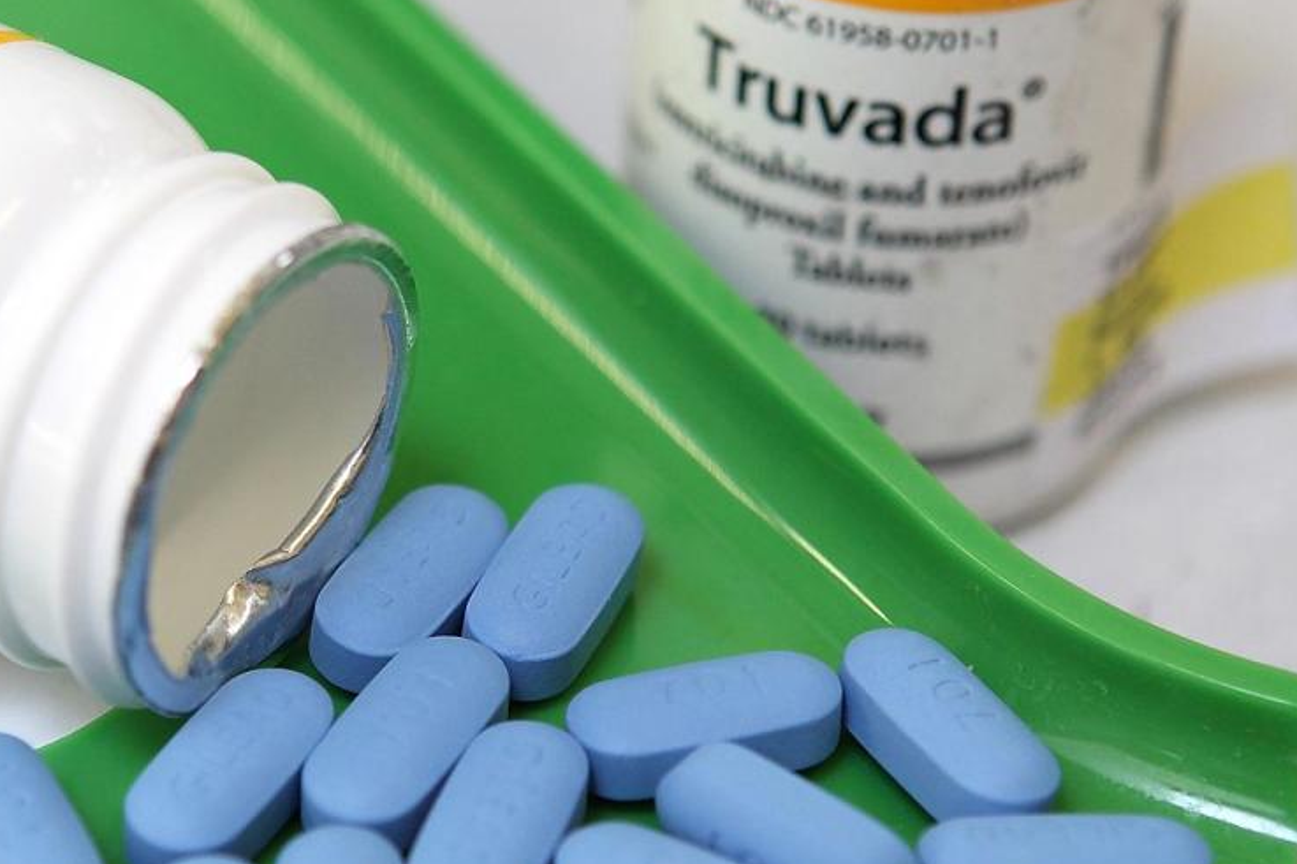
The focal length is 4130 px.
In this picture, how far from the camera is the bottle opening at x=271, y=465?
27.1cm

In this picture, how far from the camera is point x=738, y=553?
28.4cm

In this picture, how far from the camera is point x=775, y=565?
28.3cm

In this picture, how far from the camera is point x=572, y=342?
29.8cm

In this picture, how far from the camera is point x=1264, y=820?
26.2cm

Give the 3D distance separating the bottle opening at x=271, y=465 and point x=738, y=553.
3.5cm

